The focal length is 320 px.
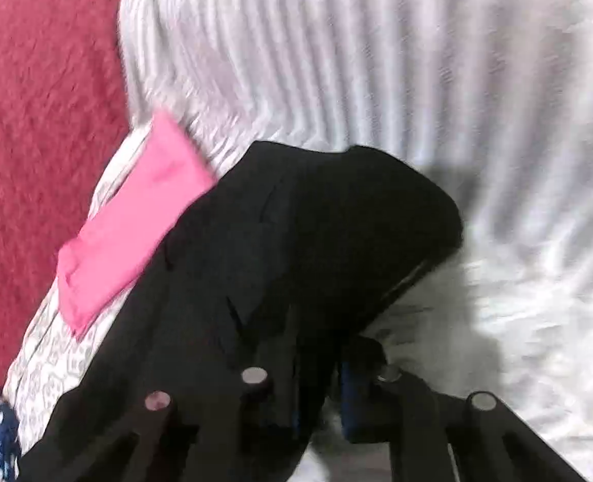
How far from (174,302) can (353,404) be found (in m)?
0.146

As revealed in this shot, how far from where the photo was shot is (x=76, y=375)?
0.279 meters

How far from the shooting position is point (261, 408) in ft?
0.229

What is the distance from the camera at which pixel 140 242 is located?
282 mm

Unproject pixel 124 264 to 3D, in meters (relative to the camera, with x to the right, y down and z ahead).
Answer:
(-0.174, 0.024, 0.284)

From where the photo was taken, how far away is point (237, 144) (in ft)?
0.863

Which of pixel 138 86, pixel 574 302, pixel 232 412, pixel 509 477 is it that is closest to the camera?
pixel 509 477

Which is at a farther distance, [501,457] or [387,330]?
[387,330]

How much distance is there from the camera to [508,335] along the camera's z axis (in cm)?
12.7

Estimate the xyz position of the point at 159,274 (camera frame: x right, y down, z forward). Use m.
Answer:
(-0.094, 0.022, 0.202)

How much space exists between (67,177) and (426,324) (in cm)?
52.0

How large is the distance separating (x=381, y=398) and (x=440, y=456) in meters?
0.025

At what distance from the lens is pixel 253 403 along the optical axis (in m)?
0.071

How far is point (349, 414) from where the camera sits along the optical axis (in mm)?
68

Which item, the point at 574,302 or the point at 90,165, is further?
the point at 90,165

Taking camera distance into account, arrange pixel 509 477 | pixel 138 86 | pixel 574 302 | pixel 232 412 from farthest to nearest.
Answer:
pixel 138 86
pixel 574 302
pixel 232 412
pixel 509 477

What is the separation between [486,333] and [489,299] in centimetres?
1.8

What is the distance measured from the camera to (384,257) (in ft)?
0.418

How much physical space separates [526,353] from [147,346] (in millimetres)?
216

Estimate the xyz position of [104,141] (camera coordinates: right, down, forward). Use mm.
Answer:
(-300, -152, 408)

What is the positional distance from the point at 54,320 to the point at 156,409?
45.7cm

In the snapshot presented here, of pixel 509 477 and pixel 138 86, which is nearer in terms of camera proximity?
pixel 509 477

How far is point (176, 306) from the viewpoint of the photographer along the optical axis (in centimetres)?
18.3
